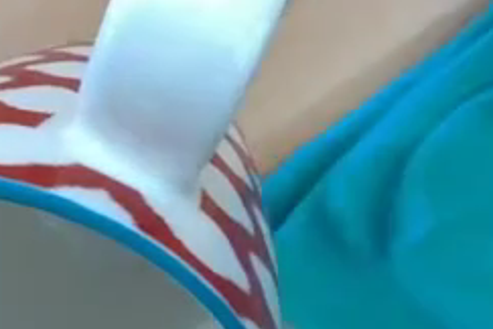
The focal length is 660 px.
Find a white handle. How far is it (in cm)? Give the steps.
Pixel: (199, 1)
Endpoints: (105, 10), (250, 78)
Apparent size = √((250 - 105)² + (78 - 10)²) = 160 px
True size ≈ 2.0 cm
Distance = focal length · true size / apparent size = 660 · 2.0 / 160 = 8.2 cm
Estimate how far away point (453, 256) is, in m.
0.257
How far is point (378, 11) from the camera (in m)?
0.223
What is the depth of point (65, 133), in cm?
8.6
